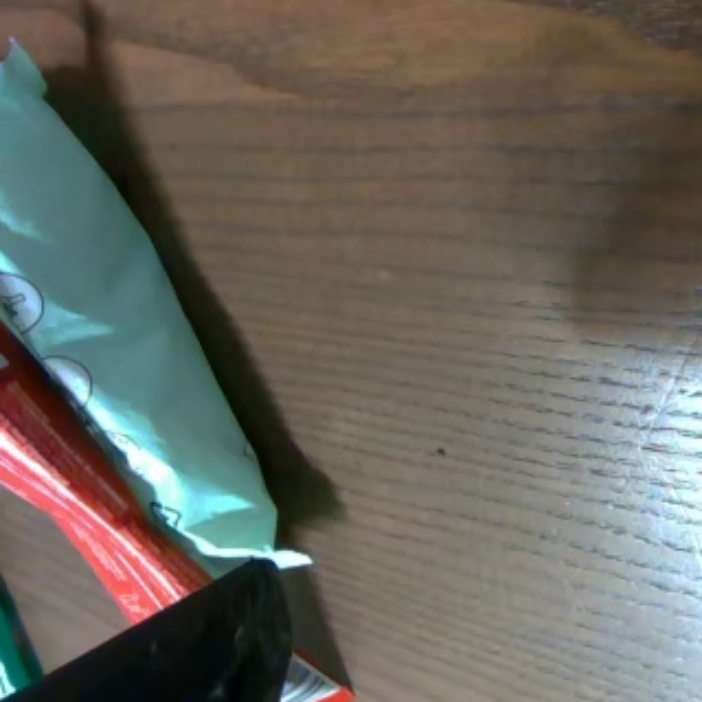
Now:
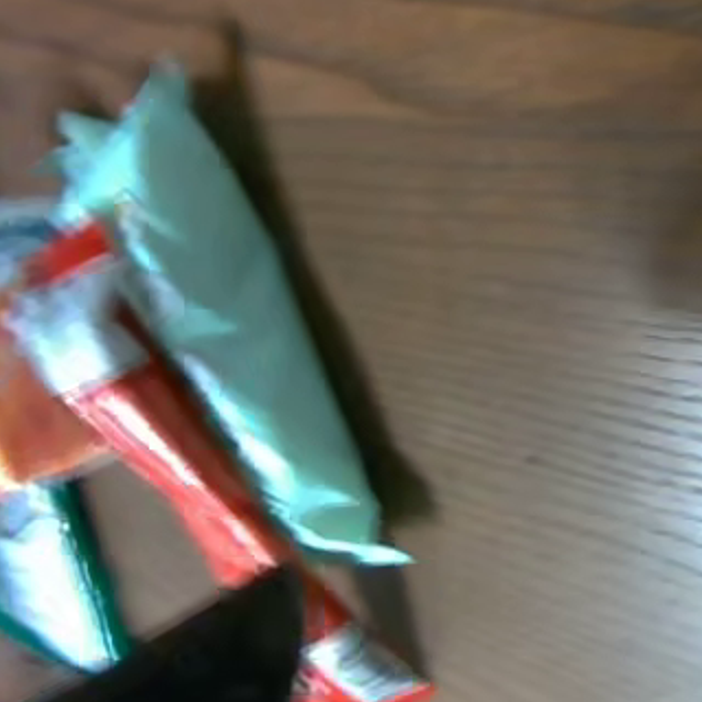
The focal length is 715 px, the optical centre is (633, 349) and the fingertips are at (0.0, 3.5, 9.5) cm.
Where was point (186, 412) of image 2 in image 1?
[57, 423]
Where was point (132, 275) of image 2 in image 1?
out of view
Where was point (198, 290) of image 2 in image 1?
[65, 292]
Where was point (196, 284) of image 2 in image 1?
[62, 285]
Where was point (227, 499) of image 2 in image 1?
[110, 511]
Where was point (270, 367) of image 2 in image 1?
[151, 370]
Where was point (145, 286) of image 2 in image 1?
[6, 289]
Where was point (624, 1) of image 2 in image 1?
out of view
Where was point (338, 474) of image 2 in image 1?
[231, 478]
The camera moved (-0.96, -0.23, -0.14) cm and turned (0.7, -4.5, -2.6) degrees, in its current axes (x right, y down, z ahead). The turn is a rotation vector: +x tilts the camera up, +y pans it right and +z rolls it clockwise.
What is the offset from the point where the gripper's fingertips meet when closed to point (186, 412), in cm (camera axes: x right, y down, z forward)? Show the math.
Same point in image 1: (57, 423)
Lens distortion: small
With the camera's turn undone = (57, 423) rotated by (-0.7, 4.5, 2.6) degrees = (141, 404)
Disparity in x = 141 - 186 = -45 px
Pixels from centre = 141 - 633 = -492 px
Depth = (focal length * move right - pixels from centre * move ahead) / disparity = (715 * (-0.96) - (-492) * (-0.14)) / (-45) = (-686.4 - 68.88) / (-45) = -755.28 / (-45) = 16.8 cm
Right of the camera = (x - centre x) * depth / focal length = (186 - 633) * 16.8 / 715 = -10.5 cm
Down from the camera = (y - centre y) * depth / focal length = (412 - 349) * 16.8 / 715 = 1.5 cm
Offset = (right, down, depth) - fingertips = (-10.5, 1.5, 16.8) - (0.0, 3.5, 9.5) = (-10.5, -2.0, 7.3) cm
Would the fingertips close on that exact spot? no
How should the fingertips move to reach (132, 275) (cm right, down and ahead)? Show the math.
Same point in image 1: out of view, so can't triangulate
Depth by eye ~ 15.4 cm
Right of the camera = (x - centre x) * depth / focal length = (132 - 633) * 15.4 / 715 = -10.8 cm
Down from the camera = (y - centre y) * depth / focal length = (275 - 349) * 15.4 / 715 = -1.6 cm
Offset = (right, down, depth) - fingertips = (-10.8, -1.6, 15.4) - (0.0, 3.5, 9.5) = (-10.8, -5.1, 5.9) cm
Would the fingertips close on that exact spot? no
